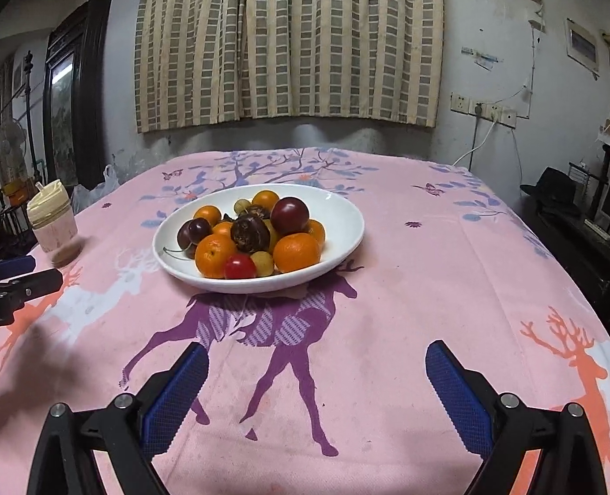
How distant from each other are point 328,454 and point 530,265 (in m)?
0.332

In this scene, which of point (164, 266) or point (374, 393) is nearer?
point (374, 393)

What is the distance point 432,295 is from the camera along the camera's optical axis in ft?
0.795

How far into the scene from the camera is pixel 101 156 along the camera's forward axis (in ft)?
4.213

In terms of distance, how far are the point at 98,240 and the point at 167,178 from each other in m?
0.285

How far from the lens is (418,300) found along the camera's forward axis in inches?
9.44

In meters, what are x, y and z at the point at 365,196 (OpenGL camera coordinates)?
(0.107, 0.092, -0.470)

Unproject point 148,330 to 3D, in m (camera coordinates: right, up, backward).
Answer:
(-0.146, -0.074, -0.214)

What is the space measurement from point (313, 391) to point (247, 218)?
16.7 cm

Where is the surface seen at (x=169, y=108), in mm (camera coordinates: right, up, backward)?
(-652, 677, -1069)

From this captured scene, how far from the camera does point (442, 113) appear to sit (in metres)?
0.968

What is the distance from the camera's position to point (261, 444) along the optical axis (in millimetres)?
132

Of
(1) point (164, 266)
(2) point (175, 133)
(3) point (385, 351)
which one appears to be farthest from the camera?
(2) point (175, 133)

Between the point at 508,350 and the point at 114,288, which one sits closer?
the point at 508,350

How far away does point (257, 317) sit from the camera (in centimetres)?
23.2

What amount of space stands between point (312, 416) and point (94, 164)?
5.870ft

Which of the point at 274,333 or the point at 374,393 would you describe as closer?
the point at 374,393

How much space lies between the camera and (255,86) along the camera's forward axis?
911 mm

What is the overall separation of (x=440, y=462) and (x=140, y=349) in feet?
0.802

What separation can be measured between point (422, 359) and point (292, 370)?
10.0cm

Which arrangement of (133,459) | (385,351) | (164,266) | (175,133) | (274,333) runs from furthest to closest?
(175,133) → (164,266) → (274,333) → (385,351) → (133,459)

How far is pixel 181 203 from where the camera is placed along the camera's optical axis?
1.513 feet

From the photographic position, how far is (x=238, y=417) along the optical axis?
0.490ft
